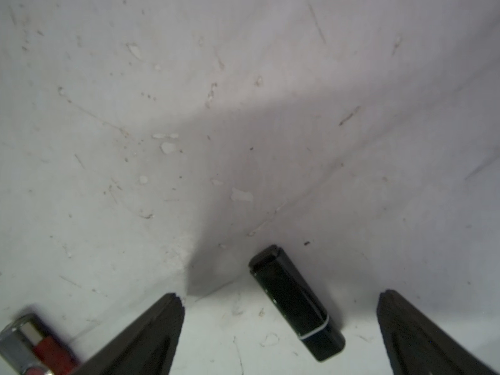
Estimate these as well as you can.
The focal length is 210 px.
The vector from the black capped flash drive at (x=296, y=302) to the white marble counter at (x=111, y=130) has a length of 10.5 centimeters.
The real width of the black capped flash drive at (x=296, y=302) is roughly 1.7 centimeters.
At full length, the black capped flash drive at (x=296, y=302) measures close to 5.8 centimeters.
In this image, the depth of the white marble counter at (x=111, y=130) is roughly 8.9 centimeters.
